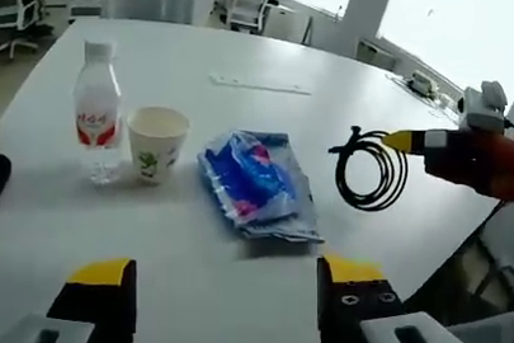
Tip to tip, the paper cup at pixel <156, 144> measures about 4 inches.
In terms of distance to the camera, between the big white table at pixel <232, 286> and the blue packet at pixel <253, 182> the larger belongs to the blue packet.
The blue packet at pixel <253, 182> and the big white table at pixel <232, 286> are 5 inches apart.
